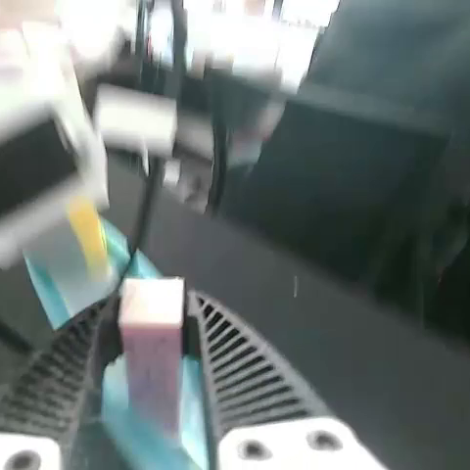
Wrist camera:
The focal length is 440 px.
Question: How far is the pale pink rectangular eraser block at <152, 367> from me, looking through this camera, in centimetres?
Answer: 12.9

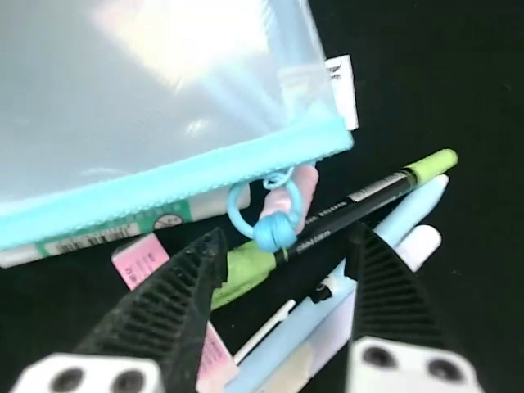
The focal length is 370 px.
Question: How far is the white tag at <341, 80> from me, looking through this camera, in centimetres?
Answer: 16.3

